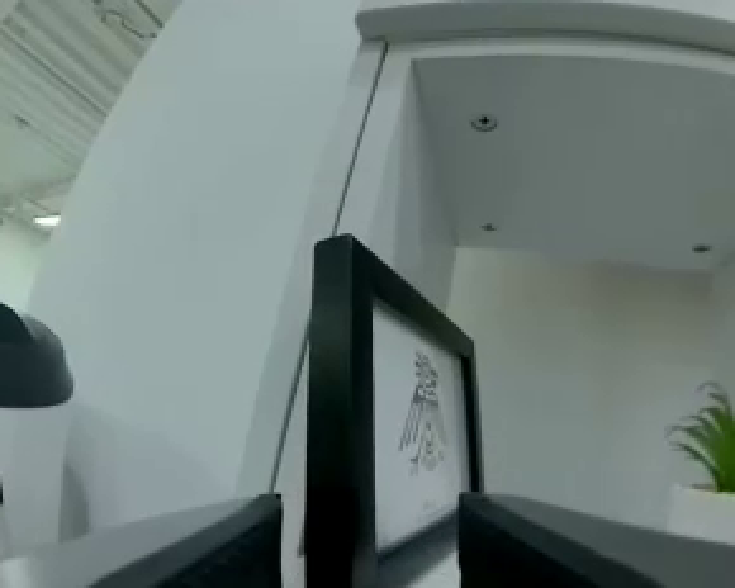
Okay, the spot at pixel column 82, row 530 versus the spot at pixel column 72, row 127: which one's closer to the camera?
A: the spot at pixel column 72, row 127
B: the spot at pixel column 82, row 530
B: the spot at pixel column 82, row 530
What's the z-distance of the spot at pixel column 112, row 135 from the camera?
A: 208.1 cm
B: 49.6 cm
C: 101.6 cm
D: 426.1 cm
C: 101.6 cm
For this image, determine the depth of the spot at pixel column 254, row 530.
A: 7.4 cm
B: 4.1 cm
A: 7.4 cm
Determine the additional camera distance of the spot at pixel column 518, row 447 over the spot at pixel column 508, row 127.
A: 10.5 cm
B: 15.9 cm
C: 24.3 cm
B: 15.9 cm
